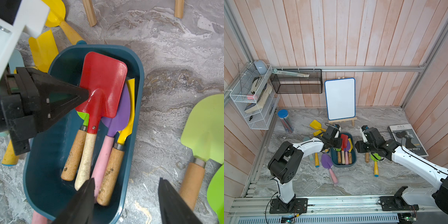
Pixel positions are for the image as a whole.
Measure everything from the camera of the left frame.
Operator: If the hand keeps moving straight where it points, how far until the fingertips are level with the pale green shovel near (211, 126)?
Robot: 114 millimetres in the pointing direction.
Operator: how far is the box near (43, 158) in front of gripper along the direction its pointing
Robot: 105 millimetres ahead.
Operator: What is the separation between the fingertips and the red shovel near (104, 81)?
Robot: approx 155 millimetres
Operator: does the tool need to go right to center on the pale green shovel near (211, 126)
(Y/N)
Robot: Y
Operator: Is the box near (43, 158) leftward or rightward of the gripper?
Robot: Left, no doubt.
